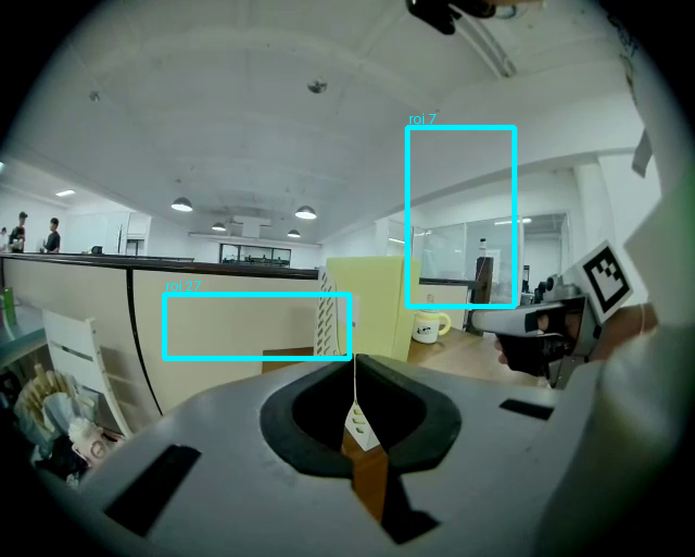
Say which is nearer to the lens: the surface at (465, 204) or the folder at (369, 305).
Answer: The folder at (369, 305)
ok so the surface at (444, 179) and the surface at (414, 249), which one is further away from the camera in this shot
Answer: The surface at (414, 249)
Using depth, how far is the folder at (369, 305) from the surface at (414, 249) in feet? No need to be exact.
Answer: 15 feet
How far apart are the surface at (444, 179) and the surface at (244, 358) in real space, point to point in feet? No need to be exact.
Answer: 9 feet
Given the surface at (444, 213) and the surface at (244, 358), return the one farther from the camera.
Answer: The surface at (444, 213)
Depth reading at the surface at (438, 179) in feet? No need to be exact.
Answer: 6 feet
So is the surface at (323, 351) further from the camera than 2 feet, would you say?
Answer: No
